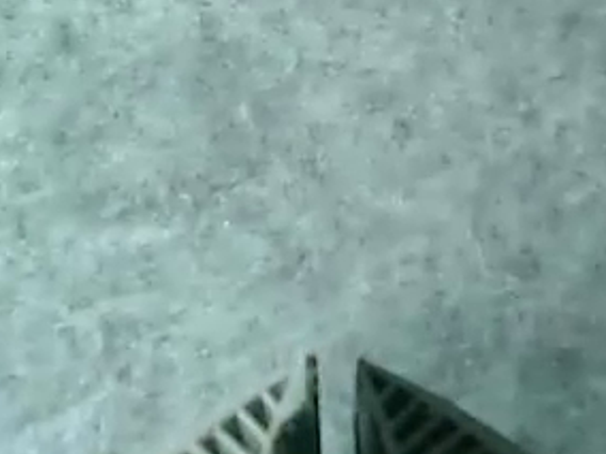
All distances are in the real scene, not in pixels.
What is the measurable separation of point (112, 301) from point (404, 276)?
0.046 m

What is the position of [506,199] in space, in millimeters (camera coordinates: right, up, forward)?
(32, 4, 148)

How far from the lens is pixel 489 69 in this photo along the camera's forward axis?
0.155m

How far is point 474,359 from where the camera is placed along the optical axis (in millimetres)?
143

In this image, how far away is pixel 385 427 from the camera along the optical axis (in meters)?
0.112

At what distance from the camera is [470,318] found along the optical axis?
0.144 m

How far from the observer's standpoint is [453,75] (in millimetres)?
156

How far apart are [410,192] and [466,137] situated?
0.013 meters

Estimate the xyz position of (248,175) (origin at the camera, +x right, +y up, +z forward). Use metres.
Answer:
(-0.009, 0.008, 0.157)

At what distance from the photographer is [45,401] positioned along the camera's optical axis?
152 mm

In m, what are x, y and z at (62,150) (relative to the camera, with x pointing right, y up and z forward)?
(-0.039, 0.013, 0.163)

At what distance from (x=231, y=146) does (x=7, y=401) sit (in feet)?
0.169

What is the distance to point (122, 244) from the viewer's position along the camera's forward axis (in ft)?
0.515

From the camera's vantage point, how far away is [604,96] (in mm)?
150

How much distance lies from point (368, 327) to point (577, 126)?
0.046 m

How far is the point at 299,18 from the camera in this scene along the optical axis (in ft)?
0.534

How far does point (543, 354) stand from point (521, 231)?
0.019m
